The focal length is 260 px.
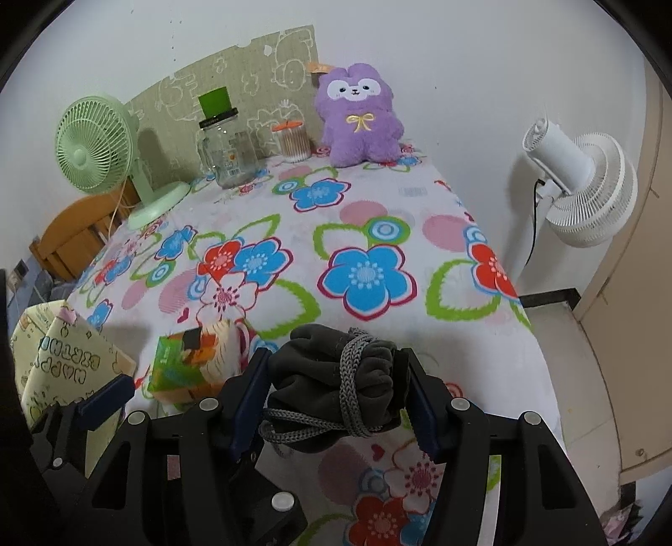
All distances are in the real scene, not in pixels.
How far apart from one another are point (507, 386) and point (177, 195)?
0.609 m

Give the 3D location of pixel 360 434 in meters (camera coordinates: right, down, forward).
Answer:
(0.010, 0.055, 0.086)

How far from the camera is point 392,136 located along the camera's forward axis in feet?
1.181

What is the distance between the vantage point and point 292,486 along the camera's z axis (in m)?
0.114

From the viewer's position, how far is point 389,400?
0.085 meters

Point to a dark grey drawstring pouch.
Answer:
[332, 377]

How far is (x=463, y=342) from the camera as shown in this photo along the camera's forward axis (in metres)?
0.159

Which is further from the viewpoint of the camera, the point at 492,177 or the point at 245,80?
the point at 492,177

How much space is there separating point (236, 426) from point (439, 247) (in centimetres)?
22.0

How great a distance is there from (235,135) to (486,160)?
55.6 centimetres

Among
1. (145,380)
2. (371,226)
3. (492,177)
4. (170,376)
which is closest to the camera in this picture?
(170,376)

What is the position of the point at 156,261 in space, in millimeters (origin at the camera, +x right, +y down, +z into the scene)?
(-254, -39, 307)

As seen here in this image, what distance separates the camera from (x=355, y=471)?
11.7 cm

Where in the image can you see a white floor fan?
[575,185]

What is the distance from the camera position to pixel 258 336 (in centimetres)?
19.0

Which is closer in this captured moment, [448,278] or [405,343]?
[405,343]

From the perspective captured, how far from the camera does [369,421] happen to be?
0.278ft

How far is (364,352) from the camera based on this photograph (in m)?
0.093

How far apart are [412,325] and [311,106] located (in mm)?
487
